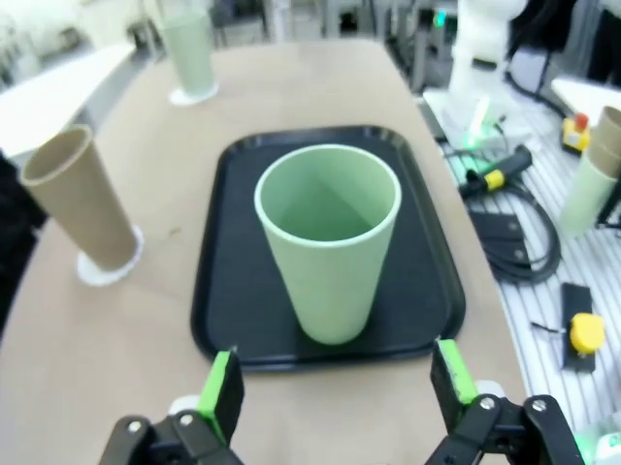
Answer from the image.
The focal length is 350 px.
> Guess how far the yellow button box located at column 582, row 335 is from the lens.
about 15.3 inches
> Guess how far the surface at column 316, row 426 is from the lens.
about 10.4 inches
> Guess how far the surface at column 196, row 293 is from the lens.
about 13.1 inches
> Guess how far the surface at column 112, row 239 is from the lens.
about 13.5 inches
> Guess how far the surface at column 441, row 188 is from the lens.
about 16.7 inches
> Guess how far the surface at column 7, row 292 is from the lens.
about 18.0 inches
